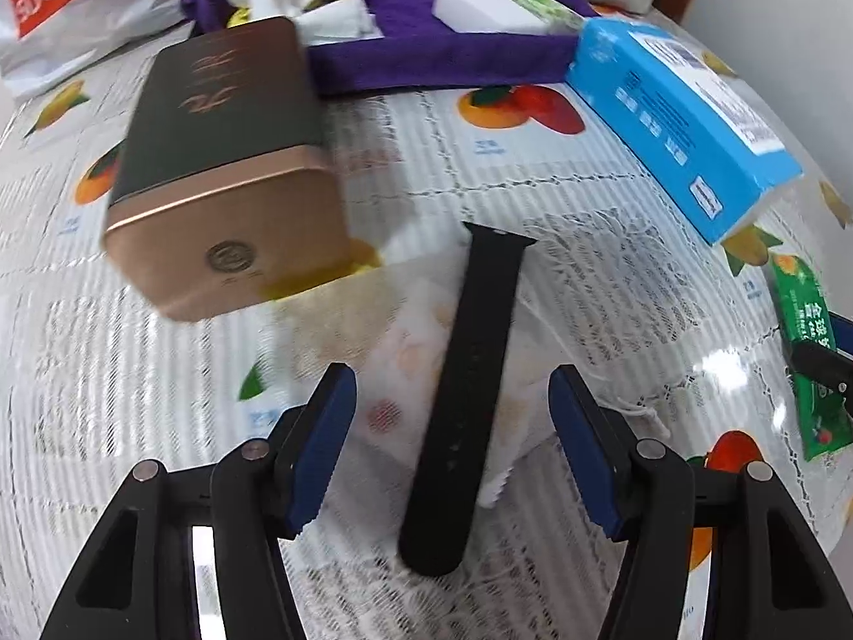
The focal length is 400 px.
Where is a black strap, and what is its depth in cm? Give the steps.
Location: (469, 397)
Edge pixels: (433, 396), (496, 410)
Apparent size = sqrt((496 - 433)**2 + (410 - 396)**2) = 65 px
Actual size ~ 2.1 cm
Depth = focal length * actual size / apparent size = 400 * 2.1 / 65 = 12.9 cm
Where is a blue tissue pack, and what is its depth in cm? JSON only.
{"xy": [679, 113], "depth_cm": 18.0}
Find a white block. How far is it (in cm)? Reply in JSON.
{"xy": [485, 10], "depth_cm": 24.0}
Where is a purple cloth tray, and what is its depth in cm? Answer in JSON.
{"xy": [446, 55], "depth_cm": 20.9}
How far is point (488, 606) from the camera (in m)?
0.10
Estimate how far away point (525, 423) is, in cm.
13.1
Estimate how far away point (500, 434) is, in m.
0.12
